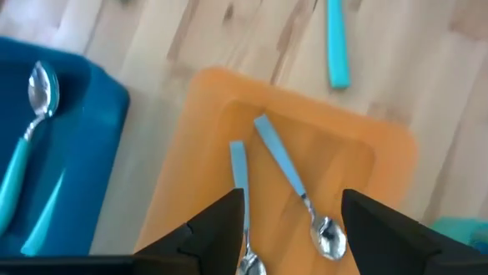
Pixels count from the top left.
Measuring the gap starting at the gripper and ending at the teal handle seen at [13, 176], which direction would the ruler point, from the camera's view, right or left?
left
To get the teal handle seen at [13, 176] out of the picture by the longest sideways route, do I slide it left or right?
right
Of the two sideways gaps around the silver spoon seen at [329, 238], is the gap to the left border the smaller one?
no
